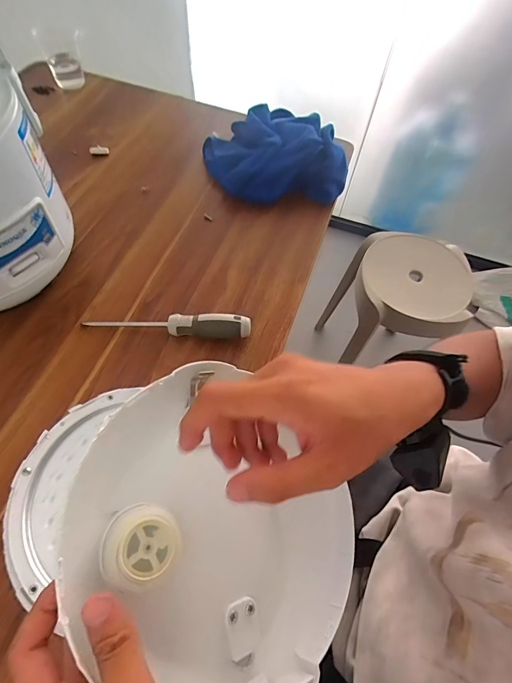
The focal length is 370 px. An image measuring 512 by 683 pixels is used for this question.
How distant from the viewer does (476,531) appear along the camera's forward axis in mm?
270

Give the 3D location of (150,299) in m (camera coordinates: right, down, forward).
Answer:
(-0.125, -0.049, 0.437)

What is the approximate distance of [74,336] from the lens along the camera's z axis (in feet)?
1.320

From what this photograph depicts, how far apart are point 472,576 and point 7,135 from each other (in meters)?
0.485

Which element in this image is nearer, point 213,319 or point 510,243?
point 213,319

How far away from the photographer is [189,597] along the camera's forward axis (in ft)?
0.796

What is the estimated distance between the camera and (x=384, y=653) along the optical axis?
11.22 inches

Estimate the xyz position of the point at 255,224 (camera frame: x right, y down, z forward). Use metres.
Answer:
(0.000, -0.155, 0.494)

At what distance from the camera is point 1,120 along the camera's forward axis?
0.310 metres

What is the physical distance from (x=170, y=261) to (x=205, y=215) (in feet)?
0.301

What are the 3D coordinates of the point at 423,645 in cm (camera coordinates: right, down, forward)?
(12.2, 22.1, 27.0)

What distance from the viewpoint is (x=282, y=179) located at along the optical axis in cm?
51.1

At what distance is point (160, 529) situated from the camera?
222 mm

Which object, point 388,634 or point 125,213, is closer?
point 388,634

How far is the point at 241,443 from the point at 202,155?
1.653 ft

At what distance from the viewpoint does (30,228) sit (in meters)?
0.353

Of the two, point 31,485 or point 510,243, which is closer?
point 31,485

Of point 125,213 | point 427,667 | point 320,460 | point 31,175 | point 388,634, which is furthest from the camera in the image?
point 125,213

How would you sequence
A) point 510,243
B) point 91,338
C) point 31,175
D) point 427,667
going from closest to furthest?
1. point 427,667
2. point 31,175
3. point 91,338
4. point 510,243

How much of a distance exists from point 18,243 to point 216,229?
23.6cm

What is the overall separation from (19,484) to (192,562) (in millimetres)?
168

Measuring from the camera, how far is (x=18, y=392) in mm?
371

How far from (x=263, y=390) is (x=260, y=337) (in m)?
0.221
